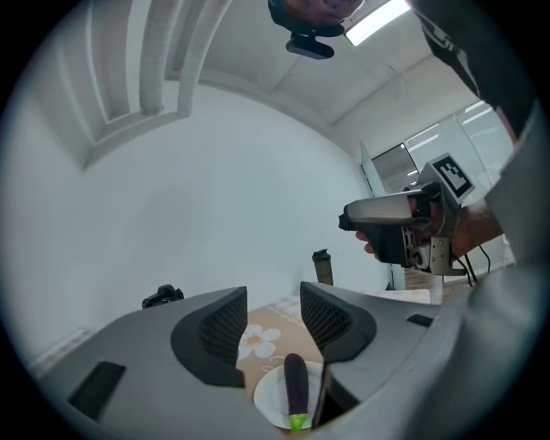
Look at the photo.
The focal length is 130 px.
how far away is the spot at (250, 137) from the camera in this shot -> 83.2 centimetres
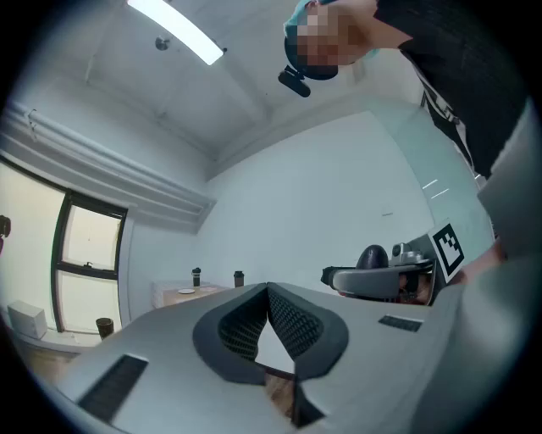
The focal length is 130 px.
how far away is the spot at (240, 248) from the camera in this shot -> 132.1 centimetres
